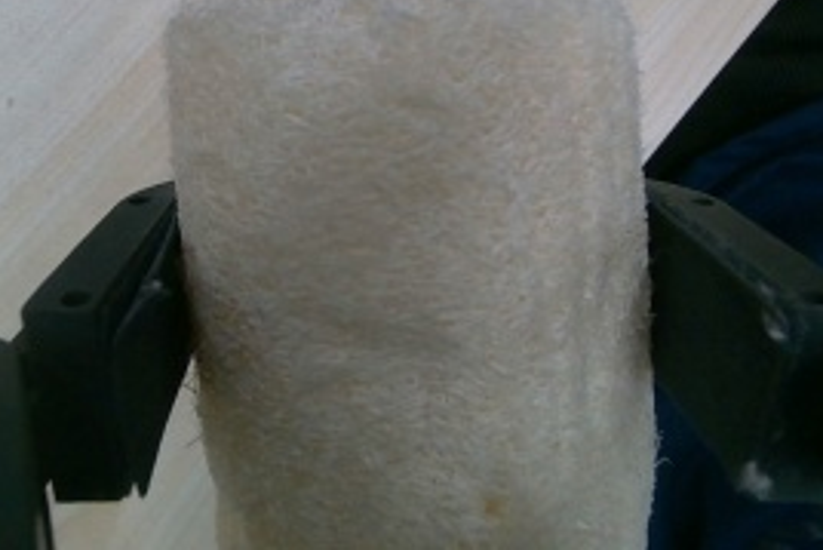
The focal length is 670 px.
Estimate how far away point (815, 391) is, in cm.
6.6
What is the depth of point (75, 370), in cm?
6.6
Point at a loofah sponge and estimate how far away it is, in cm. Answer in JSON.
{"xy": [406, 112], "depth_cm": 7.0}
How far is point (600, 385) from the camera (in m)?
0.079
